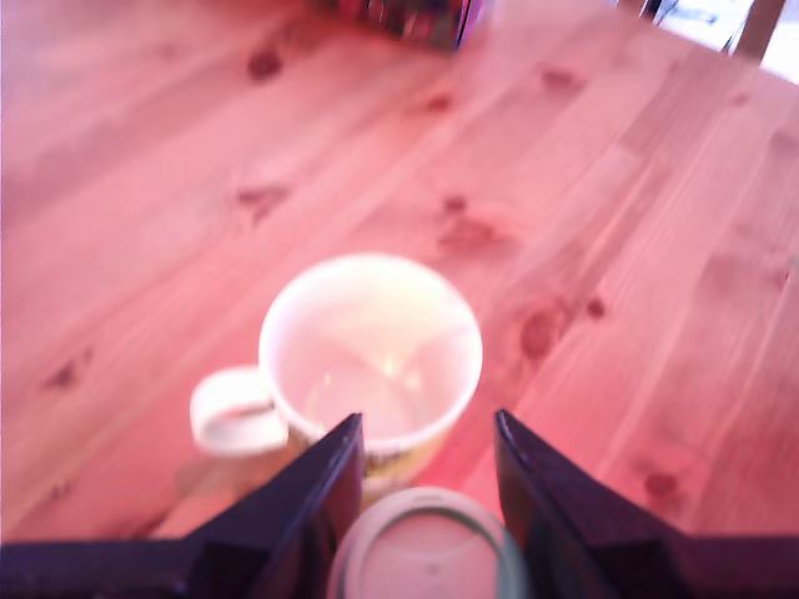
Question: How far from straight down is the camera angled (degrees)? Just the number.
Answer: 36

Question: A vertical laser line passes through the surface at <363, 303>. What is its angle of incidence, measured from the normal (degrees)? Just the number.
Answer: 83

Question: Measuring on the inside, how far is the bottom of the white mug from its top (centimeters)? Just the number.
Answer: 7.5

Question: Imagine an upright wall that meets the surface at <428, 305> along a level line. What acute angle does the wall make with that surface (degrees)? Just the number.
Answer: 11

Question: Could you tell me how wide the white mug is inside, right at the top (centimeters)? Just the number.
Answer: 7.4

